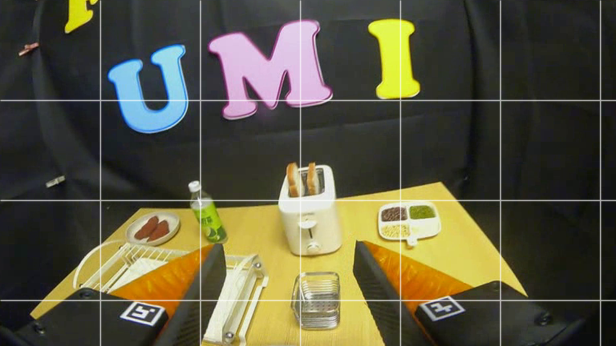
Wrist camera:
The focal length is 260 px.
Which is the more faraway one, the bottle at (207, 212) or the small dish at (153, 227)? small dish
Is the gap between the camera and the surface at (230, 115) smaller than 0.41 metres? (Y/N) N
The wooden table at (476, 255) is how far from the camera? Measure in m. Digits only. 0.450
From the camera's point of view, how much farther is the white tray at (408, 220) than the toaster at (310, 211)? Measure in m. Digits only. 0.100
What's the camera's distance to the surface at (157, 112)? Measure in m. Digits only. 0.751
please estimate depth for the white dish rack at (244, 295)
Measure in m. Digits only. 0.426
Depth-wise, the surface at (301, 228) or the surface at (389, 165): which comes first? surface at (301, 228)
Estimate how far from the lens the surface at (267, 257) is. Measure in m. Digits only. 0.606
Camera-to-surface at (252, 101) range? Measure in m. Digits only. 0.758
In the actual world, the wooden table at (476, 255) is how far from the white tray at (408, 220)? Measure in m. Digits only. 0.217
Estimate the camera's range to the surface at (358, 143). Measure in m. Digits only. 0.838
